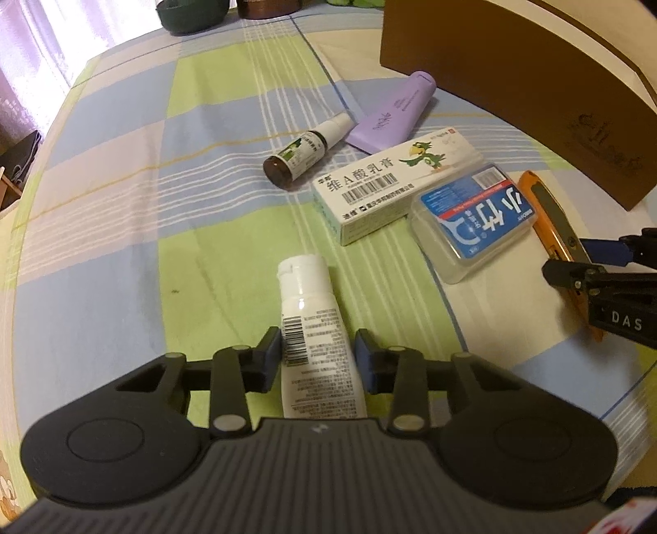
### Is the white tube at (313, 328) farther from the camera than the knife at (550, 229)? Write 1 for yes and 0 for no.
0

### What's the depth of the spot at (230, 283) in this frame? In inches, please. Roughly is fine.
I'd estimate 7 inches.

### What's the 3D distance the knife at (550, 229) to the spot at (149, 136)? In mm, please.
approx 358 millimeters

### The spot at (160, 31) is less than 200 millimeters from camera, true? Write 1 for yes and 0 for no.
0

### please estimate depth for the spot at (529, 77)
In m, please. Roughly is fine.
It's about 0.19 meters away.

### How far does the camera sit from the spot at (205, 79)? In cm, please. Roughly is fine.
The spot at (205, 79) sits about 29 centimeters away.

